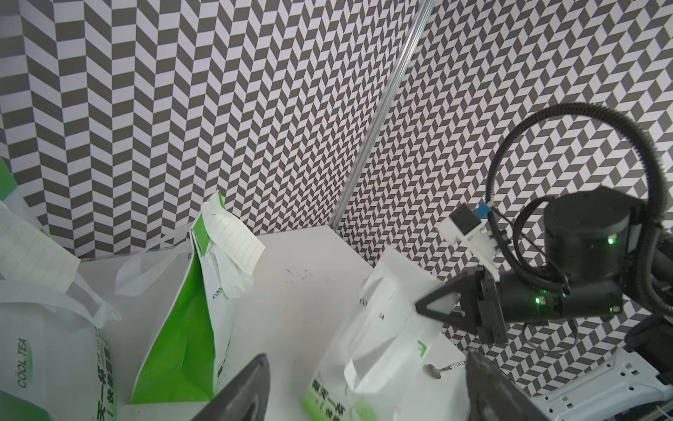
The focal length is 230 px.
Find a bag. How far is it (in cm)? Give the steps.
Position in the image: (370, 363)
Endpoints: (340, 328), (420, 368)
Size in pixels = √((420 - 340)² + (368 - 328)²) = 89 px
Physical size ≈ 11.5 cm
Depth = focal length × physical size / size in pixels = 230 × 11.5 / 89 = 29.7 cm
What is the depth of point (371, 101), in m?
0.787
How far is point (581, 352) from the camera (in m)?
0.601
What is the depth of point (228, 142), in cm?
52.7
